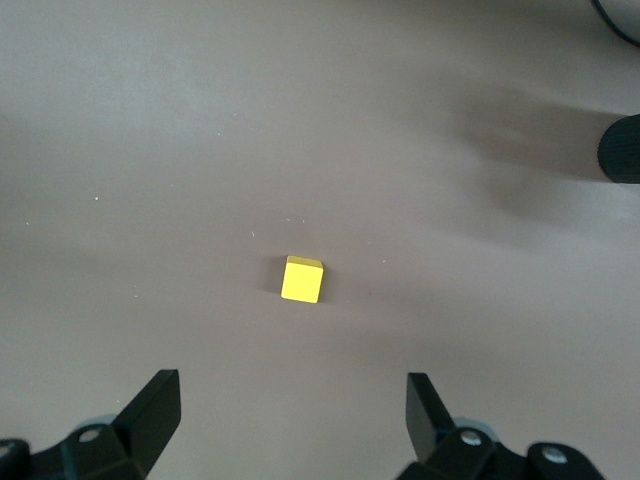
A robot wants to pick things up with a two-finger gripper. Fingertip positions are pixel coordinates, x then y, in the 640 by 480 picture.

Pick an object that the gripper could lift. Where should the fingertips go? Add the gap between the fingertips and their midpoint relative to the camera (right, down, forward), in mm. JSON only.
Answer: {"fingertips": [[277, 272], [326, 280]], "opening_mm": 70, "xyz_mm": [-29, 50, 548]}

